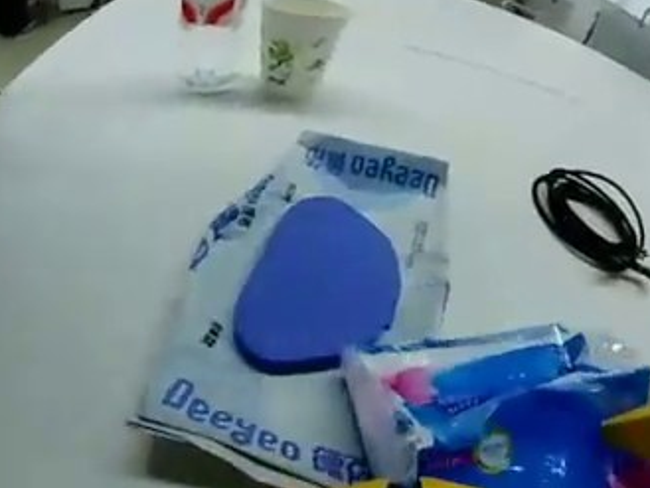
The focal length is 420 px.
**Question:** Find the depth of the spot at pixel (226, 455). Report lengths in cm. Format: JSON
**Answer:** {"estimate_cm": 13.7}

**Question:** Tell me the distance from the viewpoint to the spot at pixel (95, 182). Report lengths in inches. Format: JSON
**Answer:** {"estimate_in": 9.9}

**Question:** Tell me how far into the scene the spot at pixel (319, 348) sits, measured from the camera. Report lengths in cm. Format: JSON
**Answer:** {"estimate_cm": 18.5}

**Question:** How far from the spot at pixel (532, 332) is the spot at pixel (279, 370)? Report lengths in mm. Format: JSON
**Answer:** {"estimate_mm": 121}

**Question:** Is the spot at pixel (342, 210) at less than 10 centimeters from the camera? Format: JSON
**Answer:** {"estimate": false}

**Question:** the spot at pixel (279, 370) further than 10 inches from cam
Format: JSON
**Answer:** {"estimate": false}

